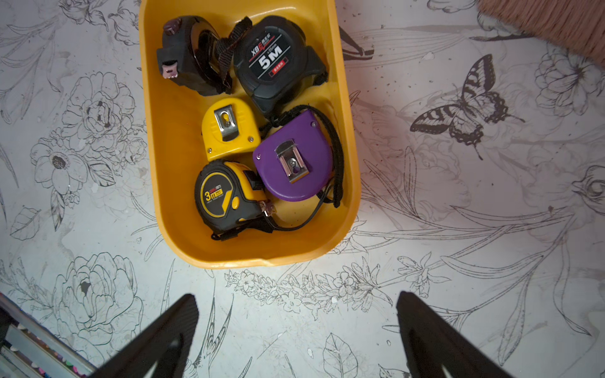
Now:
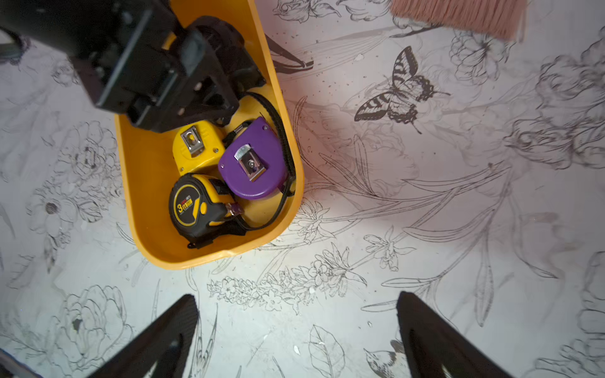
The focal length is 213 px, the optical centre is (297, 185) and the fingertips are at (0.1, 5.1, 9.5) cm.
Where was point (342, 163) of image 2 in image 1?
[388, 176]
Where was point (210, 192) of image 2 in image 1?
[244, 187]
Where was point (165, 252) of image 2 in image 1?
[191, 244]
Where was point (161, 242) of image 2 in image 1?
[187, 232]
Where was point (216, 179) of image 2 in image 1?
[249, 170]
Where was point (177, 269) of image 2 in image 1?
[205, 268]
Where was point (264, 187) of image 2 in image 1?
[304, 191]
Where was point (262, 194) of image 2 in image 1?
[299, 198]
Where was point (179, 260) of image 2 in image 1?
[206, 258]
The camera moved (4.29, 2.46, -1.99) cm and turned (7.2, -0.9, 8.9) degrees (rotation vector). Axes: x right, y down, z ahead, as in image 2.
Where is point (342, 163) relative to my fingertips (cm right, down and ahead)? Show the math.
Same point in image 1: (388, 176)
Lens distortion: small
Corrected for the turn = (388, 176) rotated by (-7.2, 0.9, -8.9) degrees = (391, 188)
Parallax in x = 391 − 342 = 49 px
Pixels from centre = 391 − 297 = 94 px
Depth = (focal length × move right − pixels from centre × move ahead) / parallax = (213 × 4.29 − 94 × (-1.99)) / 49 = (913.77 − (-187.06)) / 49 = 1100.83 / 49 = 22.5 cm
Right of the camera ≈ 4.8 cm
Down from the camera ≈ -2.1 cm
Offset = (right, down, depth) − fingertips = (4.8, -2.1, 22.5) − (0.1, 5.1, 9.5) = (4.7, -7.2, 13.0) cm
Between the fingers? no
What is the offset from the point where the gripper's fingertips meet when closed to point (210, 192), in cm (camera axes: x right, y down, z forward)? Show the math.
Same point in image 1: (244, 187)
Lens distortion: small
Corrected for the turn = (244, 187) rotated by (-7.2, 0.9, -8.9) degrees = (250, 222)
Parallax in x = 250 − 210 = 40 px
Pixels from centre = 250 − 297 = -47 px
Depth = (focal length × move right − pixels from centre × move ahead) / parallax = (213 × 4.29 − (-47) × (-1.99)) / 40 = (913.77 − 93.53) / 40 = 820.24 / 40 = 20.5 cm
Right of the camera = (x − centre x) × depth / focal length = (210 − 297) × 20.5 / 213 = -8.4 cm
Down from the camera = (y − centre y) × depth / focal length = (192 − 185) × 20.5 / 213 = 0.7 cm
Offset = (right, down, depth) − fingertips = (-8.4, 0.7, 20.5) − (0.1, 5.1, 9.5) = (-8.5, -4.4, 11.0) cm
Between the fingers? no
